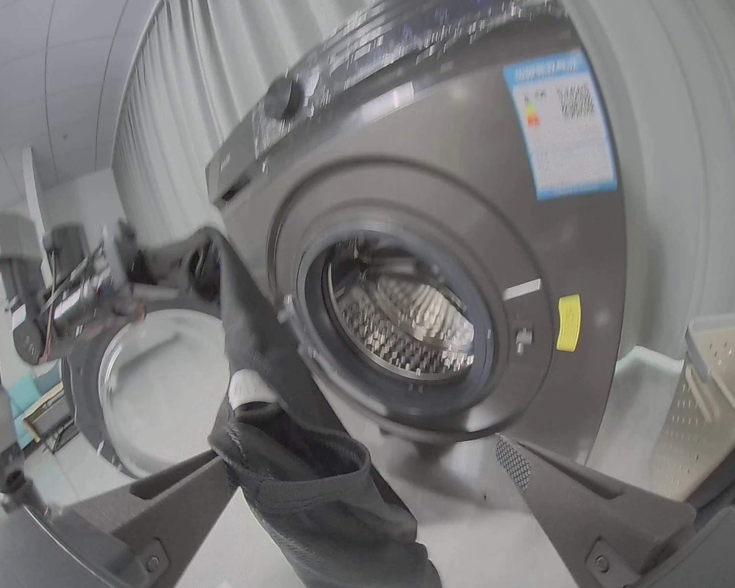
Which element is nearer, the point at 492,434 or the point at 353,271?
the point at 492,434

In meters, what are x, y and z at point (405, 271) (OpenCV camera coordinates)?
(0.095, -0.057, 0.641)

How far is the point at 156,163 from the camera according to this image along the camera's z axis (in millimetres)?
1642

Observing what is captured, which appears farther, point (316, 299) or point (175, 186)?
point (175, 186)

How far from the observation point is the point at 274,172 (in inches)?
12.88

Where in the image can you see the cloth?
(324, 514)

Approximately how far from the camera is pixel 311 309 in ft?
1.46

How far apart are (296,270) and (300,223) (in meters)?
0.08

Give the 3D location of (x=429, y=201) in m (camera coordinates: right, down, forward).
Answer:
(0.061, -0.092, 0.243)

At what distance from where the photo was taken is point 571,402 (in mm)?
225

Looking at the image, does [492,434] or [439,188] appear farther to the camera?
[492,434]

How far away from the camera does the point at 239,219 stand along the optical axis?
43.0 cm

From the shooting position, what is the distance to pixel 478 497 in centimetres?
39.9

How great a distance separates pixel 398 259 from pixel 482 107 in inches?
18.65

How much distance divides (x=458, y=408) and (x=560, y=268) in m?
0.24

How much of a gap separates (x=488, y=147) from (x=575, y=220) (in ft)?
0.31

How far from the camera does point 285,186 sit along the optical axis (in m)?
0.33

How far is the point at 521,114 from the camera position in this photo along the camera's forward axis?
0.16 metres
